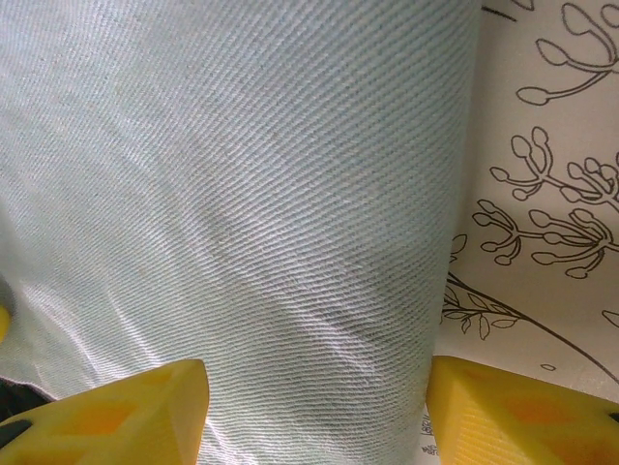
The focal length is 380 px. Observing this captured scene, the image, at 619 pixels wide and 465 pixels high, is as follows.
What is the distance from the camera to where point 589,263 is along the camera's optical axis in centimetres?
7.6

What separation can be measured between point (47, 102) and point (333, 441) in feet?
0.456

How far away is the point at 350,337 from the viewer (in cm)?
9.0

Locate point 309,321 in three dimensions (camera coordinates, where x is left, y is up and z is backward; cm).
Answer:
(0.1, -2.2, -9.4)

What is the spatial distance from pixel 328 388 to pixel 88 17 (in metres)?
0.116

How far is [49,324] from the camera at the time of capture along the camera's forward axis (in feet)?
0.642

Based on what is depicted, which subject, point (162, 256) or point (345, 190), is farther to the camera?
point (162, 256)

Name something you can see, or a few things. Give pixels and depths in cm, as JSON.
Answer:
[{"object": "floral tablecloth", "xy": [542, 195], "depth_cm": 7.5}, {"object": "cloth", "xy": [242, 174], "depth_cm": 9.0}]

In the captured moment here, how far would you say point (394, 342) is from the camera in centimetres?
8.8

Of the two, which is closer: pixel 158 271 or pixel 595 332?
pixel 595 332

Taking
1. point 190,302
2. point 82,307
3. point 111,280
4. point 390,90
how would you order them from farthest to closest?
point 82,307 → point 111,280 → point 190,302 → point 390,90

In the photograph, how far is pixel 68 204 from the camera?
5.65 inches

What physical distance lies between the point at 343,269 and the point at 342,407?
0.041 m

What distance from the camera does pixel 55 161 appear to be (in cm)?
13.6

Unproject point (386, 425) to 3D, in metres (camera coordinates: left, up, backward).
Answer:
(-0.020, -0.051, -0.100)

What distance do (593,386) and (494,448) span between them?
4.2 cm

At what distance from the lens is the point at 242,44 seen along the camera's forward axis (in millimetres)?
76

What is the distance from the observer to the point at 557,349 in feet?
0.282
